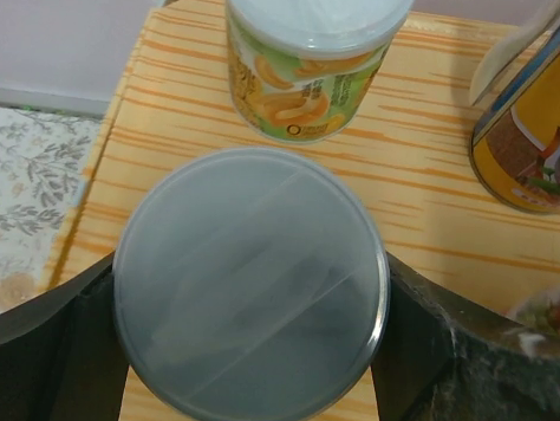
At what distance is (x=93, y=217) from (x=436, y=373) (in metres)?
0.179

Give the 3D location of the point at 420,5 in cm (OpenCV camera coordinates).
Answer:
(12.9, -18.9, 42.4)

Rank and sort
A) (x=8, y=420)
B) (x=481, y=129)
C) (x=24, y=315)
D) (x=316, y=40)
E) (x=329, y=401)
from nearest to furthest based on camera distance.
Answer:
(x=8, y=420)
(x=24, y=315)
(x=329, y=401)
(x=316, y=40)
(x=481, y=129)

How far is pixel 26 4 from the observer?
0.462 m

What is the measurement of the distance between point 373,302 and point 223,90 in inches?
6.64

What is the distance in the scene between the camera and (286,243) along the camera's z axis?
4.56 inches

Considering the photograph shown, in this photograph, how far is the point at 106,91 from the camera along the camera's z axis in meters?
0.591

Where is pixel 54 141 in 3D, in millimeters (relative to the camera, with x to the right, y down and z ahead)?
(-289, -89, 573)

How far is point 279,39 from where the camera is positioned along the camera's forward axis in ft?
0.535

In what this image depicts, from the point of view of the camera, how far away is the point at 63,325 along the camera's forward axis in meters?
0.083

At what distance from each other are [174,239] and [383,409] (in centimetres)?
6.5

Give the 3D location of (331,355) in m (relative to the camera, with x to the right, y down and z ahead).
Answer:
(0.012, 0.033, 0.108)

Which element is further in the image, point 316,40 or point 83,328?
point 316,40

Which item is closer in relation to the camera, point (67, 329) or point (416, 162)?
point (67, 329)

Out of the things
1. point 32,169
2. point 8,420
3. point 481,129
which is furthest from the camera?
point 32,169

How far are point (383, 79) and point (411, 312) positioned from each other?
187mm

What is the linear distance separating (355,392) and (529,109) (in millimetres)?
137

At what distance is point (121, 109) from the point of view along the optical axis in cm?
23.5

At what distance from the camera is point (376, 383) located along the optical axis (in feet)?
0.391

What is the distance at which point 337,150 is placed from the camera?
0.239m

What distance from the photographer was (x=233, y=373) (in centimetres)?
10.7

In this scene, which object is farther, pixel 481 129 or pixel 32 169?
pixel 32 169

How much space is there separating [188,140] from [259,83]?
0.186 feet
